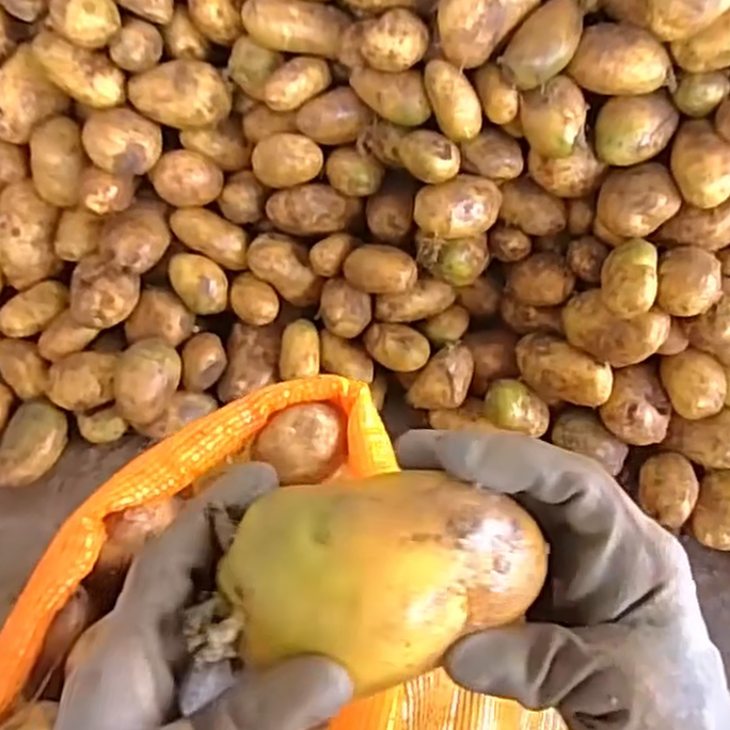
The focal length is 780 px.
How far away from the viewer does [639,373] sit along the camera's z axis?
0.827 meters

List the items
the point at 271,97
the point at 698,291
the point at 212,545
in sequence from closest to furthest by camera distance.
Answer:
the point at 212,545 < the point at 698,291 < the point at 271,97

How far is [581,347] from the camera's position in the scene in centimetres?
82.1

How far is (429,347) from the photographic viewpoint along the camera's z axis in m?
0.879

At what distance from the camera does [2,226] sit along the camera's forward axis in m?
0.952

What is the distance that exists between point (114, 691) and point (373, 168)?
2.215 feet

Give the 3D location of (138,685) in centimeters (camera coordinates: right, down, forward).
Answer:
(-7.2, 10.4, 26.0)

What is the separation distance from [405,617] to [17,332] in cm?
80.8

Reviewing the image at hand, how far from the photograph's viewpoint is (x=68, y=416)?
2.969ft

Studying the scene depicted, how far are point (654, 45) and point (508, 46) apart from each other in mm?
140

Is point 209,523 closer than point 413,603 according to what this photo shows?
No

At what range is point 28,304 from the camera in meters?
0.940

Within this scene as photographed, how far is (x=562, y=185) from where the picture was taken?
0.808 m

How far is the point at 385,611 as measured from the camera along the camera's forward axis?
10.04 inches

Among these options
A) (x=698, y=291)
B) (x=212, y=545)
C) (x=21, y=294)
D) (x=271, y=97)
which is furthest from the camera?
(x=21, y=294)

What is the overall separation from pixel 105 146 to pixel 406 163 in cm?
31.7

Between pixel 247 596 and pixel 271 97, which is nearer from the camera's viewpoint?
pixel 247 596

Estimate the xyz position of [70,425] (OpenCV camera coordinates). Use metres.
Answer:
(-0.326, 0.068, 0.907)

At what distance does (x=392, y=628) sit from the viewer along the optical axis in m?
0.256

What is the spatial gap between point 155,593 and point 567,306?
64.9 centimetres

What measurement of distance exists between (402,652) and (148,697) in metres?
0.083

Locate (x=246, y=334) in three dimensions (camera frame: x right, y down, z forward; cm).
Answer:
(-13.6, -3.6, 92.9)
